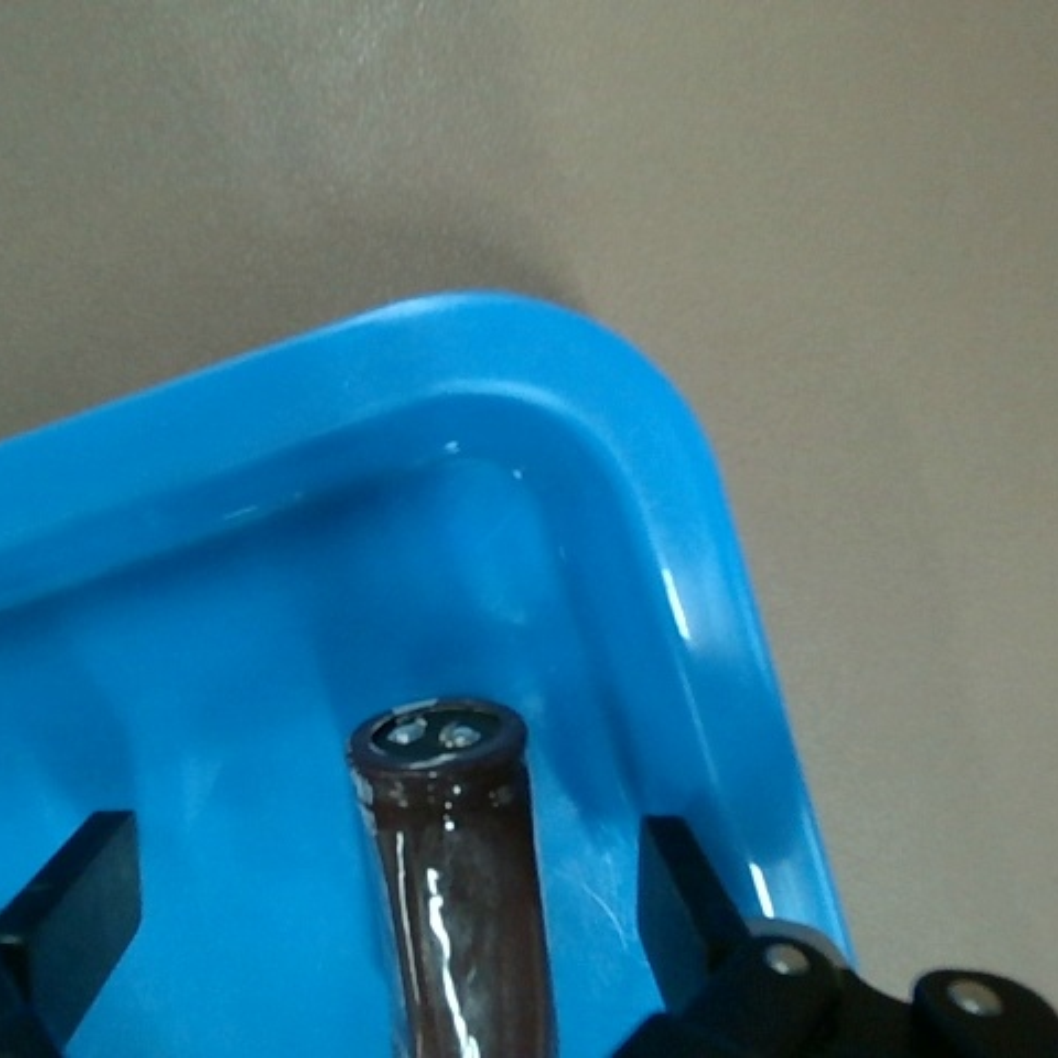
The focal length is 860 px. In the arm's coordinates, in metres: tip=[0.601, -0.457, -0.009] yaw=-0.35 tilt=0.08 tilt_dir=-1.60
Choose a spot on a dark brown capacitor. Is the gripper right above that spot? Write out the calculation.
Dark brown capacitor: pixel (455, 873)
Spot straight below the gripper: (389, 861)
Error right in the image ≈ 0.012 m
Error up in the image ≈ 0.014 m
Image right, in the arm's axes = (cos(yaw), sin(yaw)) = (cos(-0.35), sin(-0.35)) = (0.939, -0.343)
Image up, in the arm's axes = (-sin(yaw), cos(yaw)) = (0.343, 0.939)
Move = error right × image right + error up × image up = 0.012 × (0.939, -0.343) + 0.014 × (0.343, 0.939) = (0.016, 0.009) m
Target = tip + move = (0.601, -0.457) + (0.016, 0.009) = (0.617, -0.448) m
Distance to move = √(0.016² + 0.009²) = 0.018 m
Lined up (within 0.02 m)? 0.018 < 0.02, so yes
